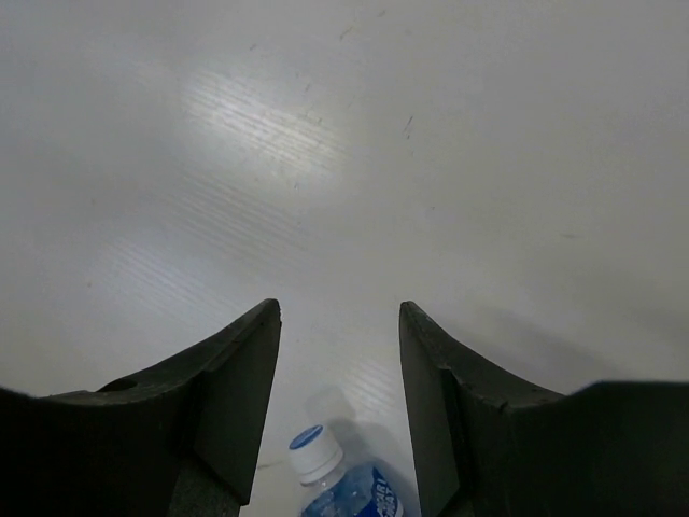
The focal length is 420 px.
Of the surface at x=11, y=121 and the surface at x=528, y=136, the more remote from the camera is the surface at x=11, y=121.
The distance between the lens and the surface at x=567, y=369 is 10.6 inches.
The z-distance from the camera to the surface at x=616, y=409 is 1.3 inches.
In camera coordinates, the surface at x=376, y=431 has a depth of 11.5 inches.
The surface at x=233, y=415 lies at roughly 3.7 inches from the camera.
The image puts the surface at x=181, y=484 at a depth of 2.7 inches.
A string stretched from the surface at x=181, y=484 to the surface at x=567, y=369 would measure 10.3 inches.
